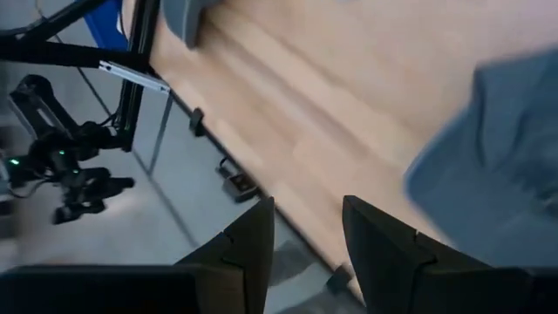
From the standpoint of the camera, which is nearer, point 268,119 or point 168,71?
point 268,119

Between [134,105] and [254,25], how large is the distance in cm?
48.2

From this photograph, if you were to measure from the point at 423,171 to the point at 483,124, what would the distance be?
0.074 meters

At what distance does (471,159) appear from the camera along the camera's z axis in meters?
0.287

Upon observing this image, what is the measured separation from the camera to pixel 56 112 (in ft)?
2.428

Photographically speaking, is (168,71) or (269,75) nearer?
(269,75)

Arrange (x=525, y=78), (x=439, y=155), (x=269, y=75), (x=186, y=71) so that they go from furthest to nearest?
1. (x=186, y=71)
2. (x=269, y=75)
3. (x=439, y=155)
4. (x=525, y=78)

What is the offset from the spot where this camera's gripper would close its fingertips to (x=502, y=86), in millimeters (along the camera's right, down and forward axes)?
(197, -86, 149)

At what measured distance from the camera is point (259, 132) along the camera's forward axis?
0.498 metres

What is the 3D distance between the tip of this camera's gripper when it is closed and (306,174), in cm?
34.0

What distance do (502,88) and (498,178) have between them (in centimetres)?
8.9

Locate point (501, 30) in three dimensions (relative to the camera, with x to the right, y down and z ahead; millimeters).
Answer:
(213, -123, 267)

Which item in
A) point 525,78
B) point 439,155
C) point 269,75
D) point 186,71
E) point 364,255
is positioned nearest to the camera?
point 364,255

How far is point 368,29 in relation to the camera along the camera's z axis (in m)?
0.347

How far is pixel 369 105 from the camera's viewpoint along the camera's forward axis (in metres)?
0.363

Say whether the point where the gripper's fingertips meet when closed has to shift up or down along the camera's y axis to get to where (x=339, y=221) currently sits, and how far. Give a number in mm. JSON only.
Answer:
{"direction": "down", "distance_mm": 76}

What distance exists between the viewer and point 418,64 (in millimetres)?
318

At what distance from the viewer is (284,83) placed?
0.444 m

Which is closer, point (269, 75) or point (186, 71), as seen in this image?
point (269, 75)

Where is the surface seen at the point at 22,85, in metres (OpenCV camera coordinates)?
(-0.723, -0.207, 0.778)

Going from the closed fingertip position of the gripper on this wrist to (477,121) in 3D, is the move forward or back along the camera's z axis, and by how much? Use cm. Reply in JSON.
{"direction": "forward", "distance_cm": 16.5}

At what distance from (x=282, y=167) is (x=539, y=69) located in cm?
33.6

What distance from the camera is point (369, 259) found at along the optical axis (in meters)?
0.081

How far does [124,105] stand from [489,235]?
2.814 feet

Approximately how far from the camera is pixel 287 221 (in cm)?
49.3

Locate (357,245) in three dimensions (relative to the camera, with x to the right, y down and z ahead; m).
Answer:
(0.025, 0.028, 0.090)

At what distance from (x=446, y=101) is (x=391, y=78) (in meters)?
0.068
